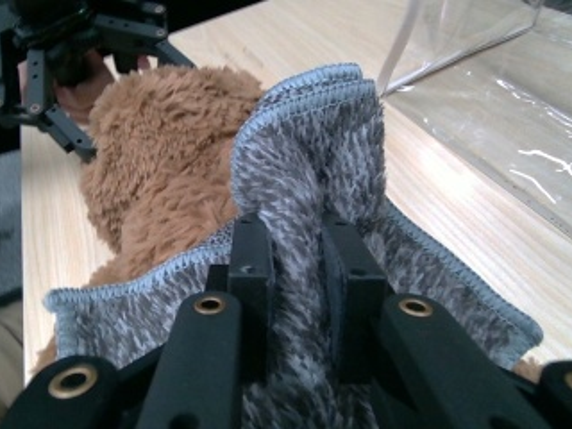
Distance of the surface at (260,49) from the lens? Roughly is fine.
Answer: approx. 0.48m
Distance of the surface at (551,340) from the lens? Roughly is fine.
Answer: approx. 0.22m
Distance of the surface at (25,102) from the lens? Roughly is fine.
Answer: approx. 0.25m
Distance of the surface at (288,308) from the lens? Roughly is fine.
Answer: approx. 0.08m
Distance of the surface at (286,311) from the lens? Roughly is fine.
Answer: approx. 0.08m
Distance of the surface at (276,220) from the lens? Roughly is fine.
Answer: approx. 0.10m
